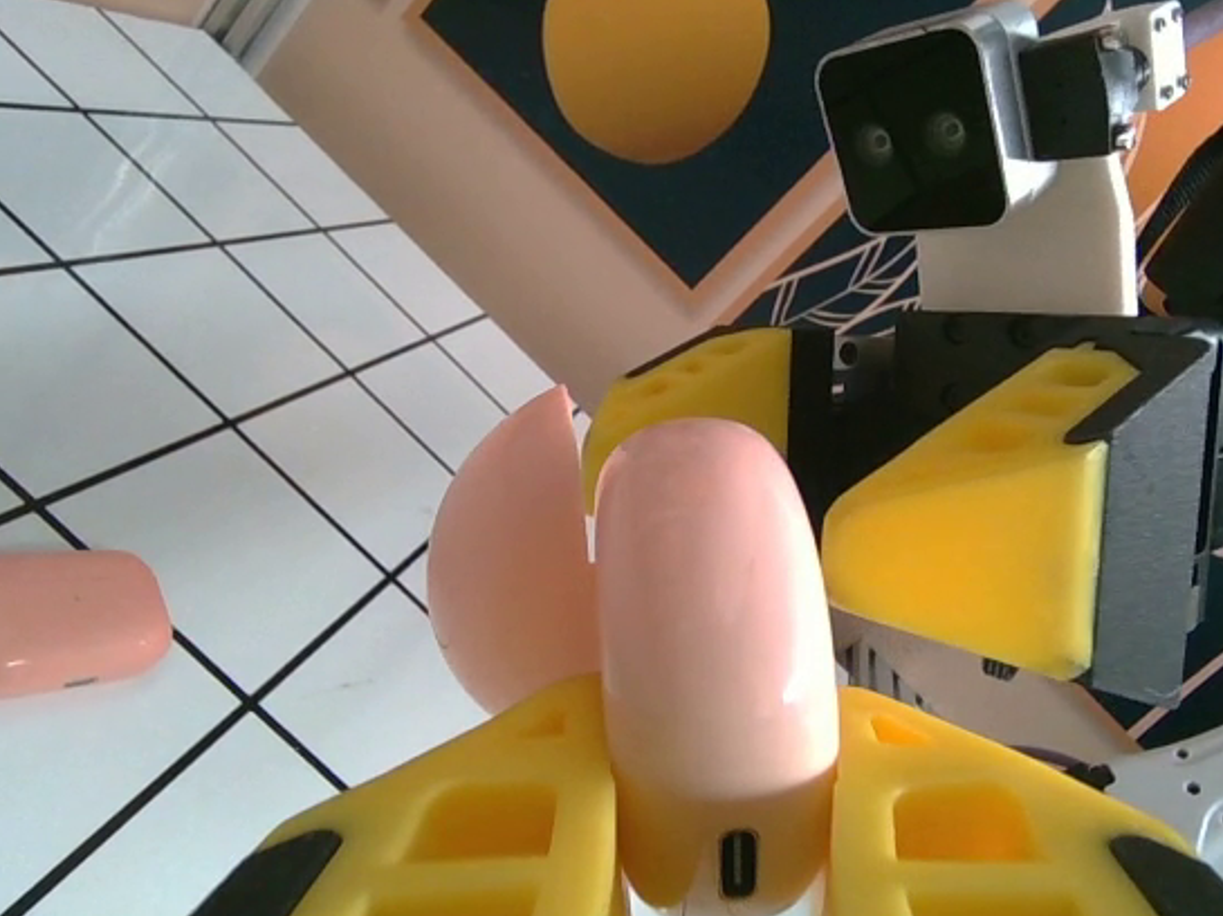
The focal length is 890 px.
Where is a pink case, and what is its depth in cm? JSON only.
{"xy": [84, 620], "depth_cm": 26.7}
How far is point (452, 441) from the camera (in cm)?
52.2
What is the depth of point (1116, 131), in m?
0.170
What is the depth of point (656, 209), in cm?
71.4
